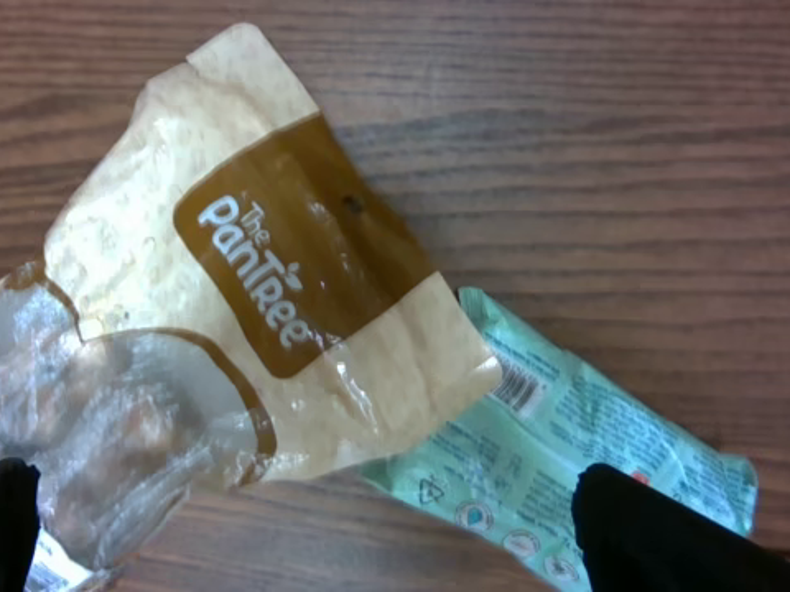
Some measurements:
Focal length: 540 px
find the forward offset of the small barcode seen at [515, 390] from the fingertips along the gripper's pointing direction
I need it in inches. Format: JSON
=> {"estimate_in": 3.1}
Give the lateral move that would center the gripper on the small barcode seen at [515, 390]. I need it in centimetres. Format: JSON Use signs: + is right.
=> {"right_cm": 6.6}
